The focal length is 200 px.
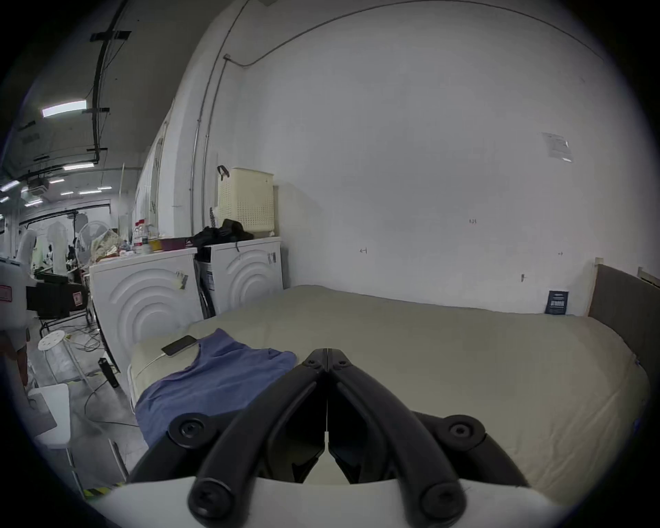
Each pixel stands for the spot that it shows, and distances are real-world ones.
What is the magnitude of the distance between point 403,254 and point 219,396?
1075 millimetres

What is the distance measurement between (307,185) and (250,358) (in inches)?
46.58

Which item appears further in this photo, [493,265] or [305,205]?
[305,205]

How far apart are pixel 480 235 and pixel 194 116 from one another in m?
2.564

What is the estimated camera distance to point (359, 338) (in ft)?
2.235

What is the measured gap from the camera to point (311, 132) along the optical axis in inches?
48.65

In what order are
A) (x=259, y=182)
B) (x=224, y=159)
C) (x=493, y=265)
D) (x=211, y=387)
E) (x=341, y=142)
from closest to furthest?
(x=211, y=387) < (x=493, y=265) < (x=341, y=142) < (x=259, y=182) < (x=224, y=159)

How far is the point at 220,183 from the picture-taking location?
1178mm

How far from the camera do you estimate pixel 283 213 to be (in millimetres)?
1488

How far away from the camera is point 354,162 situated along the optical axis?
1.129 m

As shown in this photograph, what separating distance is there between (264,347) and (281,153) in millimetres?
1455

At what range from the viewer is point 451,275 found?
0.950m

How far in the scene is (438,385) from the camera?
40.1cm

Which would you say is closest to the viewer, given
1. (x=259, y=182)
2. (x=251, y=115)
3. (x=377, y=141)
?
(x=377, y=141)

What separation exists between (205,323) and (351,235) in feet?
3.164

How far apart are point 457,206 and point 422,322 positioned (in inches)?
24.98

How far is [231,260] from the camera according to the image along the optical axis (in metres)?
1.028

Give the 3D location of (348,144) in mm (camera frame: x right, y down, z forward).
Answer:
(117, -783, 1125)

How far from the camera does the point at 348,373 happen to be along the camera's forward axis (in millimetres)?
81

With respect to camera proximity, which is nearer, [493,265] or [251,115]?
[493,265]

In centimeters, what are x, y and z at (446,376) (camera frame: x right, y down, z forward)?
(32.5, 31.3, 42.6)

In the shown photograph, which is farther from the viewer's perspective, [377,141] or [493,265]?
[377,141]

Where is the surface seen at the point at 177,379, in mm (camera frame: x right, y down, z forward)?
(-443, 334, 386)
